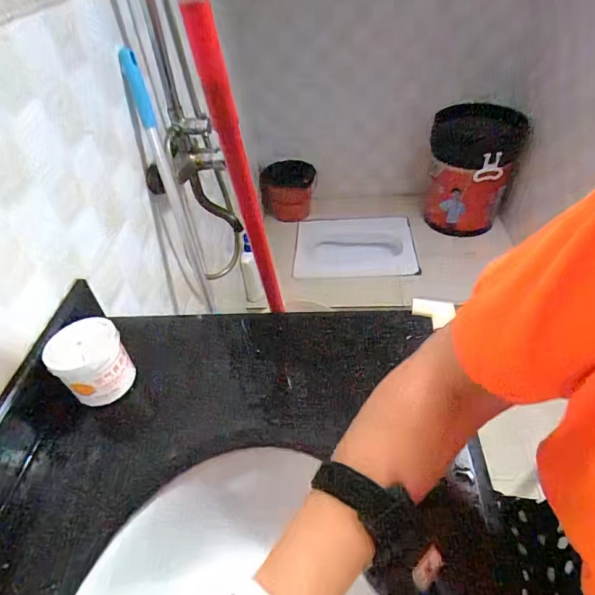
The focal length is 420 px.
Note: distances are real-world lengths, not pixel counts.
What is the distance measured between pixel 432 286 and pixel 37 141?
4.824 feet

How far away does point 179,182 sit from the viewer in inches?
33.65

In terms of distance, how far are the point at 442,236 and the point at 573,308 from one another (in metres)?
1.602

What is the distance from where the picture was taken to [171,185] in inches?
32.49

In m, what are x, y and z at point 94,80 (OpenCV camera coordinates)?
(-0.308, -0.329, 0.633)

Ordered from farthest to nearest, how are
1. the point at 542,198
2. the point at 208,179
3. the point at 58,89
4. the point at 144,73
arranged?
the point at 542,198
the point at 208,179
the point at 144,73
the point at 58,89

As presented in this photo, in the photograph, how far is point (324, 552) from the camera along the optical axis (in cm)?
26.7

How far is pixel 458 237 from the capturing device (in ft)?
5.756

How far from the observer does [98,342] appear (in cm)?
48.5

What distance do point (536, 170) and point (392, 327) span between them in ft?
4.094

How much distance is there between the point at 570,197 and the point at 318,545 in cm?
172.4

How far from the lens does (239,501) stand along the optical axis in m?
0.493

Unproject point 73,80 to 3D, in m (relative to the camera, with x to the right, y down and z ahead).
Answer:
(-0.315, -0.306, 0.588)

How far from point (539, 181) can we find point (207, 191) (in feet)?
4.057

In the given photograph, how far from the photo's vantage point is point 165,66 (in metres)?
0.746

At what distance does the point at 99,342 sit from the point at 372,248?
1602mm

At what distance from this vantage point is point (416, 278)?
1.663 m

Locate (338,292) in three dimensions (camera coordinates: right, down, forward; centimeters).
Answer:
(16.4, -1.8, 166.3)

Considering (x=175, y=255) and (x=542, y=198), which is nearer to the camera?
(x=175, y=255)

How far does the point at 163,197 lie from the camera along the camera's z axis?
81.8 centimetres

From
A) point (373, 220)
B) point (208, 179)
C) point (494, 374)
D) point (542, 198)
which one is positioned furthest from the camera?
point (373, 220)

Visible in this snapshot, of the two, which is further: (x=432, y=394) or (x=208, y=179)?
(x=208, y=179)

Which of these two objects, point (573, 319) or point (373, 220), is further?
point (373, 220)
